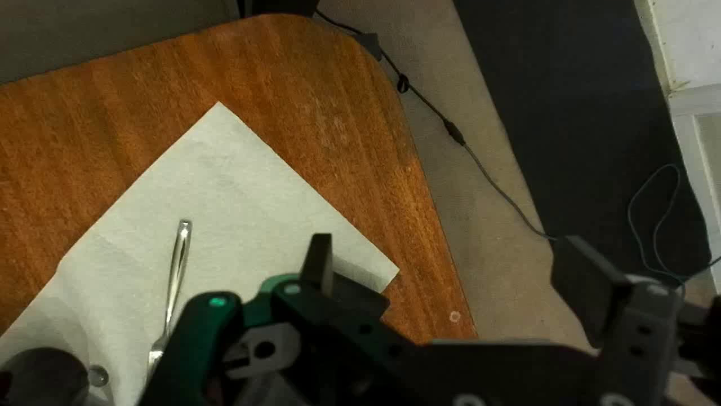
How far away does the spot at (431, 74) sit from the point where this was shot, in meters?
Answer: 1.245 m.
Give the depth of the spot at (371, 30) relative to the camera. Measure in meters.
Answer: 1.182 m.
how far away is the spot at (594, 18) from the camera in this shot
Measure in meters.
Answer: 1.379 m.
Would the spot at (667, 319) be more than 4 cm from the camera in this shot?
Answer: Yes.
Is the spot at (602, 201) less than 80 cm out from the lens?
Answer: No.
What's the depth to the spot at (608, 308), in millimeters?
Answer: 126 mm.
